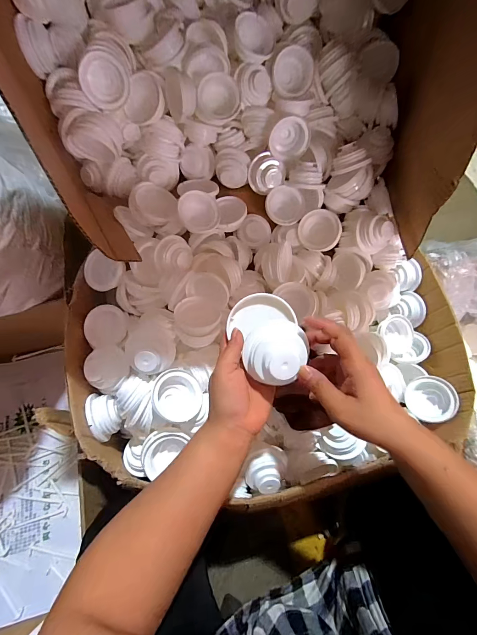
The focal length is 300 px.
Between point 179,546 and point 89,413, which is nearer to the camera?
point 179,546

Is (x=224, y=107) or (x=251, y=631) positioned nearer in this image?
(x=251, y=631)

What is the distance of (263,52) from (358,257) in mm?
395

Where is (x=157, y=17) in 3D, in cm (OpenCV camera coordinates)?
(-13.4, -49.5, 50.0)

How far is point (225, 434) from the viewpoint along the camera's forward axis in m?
0.302

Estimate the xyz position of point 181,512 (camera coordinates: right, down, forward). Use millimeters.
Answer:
(-53, 183, 284)

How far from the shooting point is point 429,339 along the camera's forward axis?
22.18 inches

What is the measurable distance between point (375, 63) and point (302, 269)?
0.404 m

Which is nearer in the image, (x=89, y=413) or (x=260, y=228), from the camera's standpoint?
(x=89, y=413)

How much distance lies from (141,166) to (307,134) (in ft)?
0.976

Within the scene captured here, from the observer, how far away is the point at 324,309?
495mm

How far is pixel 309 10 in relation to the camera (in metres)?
0.523

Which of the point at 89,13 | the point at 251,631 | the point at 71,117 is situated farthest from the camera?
the point at 89,13

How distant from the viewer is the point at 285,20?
533mm

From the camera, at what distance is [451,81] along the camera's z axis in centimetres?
38.9

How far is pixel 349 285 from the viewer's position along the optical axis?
56.8 cm

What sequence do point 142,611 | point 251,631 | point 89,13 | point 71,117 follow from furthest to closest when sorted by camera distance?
point 89,13 > point 71,117 > point 251,631 > point 142,611

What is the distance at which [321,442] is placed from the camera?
49.6 cm

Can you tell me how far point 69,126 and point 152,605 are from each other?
609 mm

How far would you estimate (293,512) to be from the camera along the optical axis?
725 millimetres

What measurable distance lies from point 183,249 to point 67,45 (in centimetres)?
35.8

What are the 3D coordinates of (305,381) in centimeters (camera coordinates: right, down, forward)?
(7.0, 6.7, 31.6)

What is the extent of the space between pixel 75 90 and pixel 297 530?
0.971 metres
